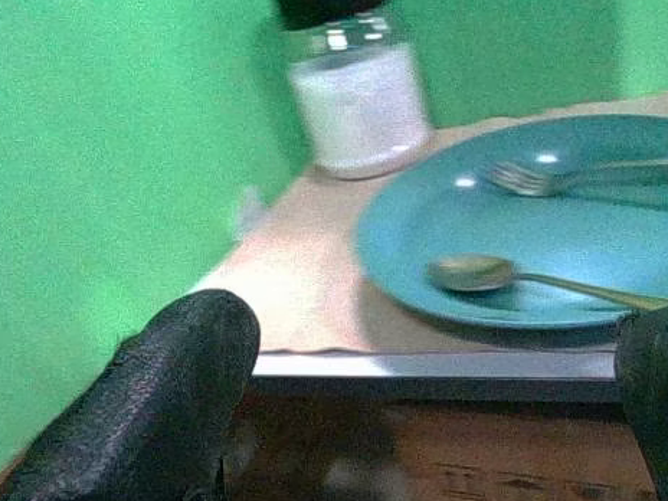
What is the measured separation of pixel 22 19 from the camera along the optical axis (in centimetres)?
34.5

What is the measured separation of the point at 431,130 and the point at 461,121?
0.03 metres

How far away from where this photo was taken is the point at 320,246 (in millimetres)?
427

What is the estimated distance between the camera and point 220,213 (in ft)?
1.51

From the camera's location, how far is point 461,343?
298 millimetres

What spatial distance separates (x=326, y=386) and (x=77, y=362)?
0.501 ft

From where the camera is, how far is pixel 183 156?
43.4 centimetres

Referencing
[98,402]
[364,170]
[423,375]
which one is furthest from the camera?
[364,170]

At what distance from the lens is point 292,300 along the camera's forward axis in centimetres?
37.8

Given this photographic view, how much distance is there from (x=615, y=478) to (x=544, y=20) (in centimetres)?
39.2

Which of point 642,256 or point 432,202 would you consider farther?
point 432,202

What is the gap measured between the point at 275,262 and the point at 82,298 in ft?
0.42

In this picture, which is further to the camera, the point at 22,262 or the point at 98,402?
the point at 22,262

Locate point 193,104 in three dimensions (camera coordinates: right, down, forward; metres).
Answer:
(-0.101, -0.106, 0.445)

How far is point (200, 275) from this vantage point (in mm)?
441

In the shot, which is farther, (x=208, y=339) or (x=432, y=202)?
(x=432, y=202)

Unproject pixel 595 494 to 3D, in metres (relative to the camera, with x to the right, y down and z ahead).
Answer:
(0.232, 0.218, 0.498)

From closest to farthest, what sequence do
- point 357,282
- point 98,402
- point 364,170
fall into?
1. point 98,402
2. point 357,282
3. point 364,170

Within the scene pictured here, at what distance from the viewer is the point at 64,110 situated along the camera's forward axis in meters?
0.36

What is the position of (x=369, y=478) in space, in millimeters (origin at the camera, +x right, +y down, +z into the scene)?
(60, 390, 991)

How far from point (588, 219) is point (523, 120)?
0.21 meters

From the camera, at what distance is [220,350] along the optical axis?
0.287ft

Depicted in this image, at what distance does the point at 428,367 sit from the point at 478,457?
0.929ft
